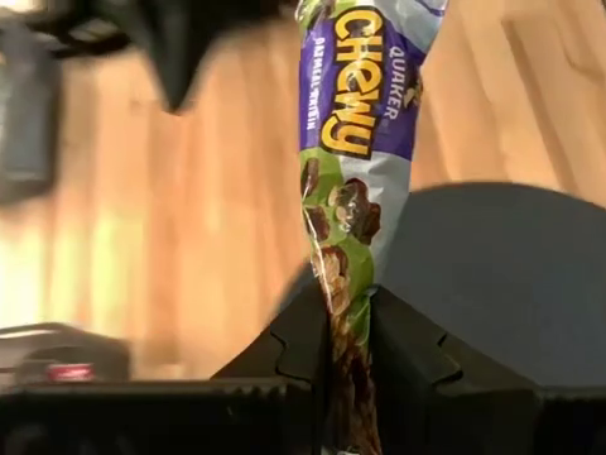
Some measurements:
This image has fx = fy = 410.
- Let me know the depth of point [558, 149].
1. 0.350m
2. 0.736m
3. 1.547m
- 1
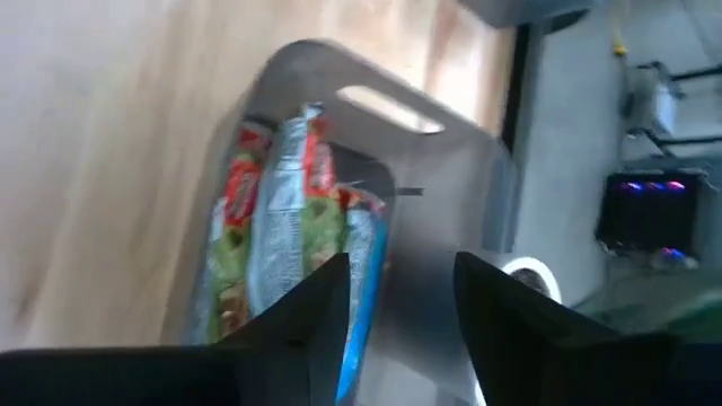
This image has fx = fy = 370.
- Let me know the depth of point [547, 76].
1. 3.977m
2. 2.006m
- 2
